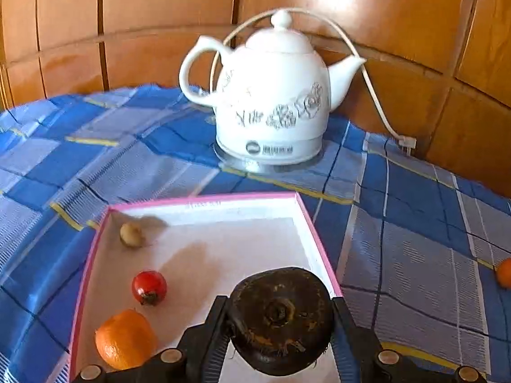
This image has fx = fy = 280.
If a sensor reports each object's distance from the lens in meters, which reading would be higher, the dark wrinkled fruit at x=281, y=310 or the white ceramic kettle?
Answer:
the white ceramic kettle
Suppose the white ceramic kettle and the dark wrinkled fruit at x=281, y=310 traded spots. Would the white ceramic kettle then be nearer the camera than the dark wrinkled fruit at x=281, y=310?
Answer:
yes
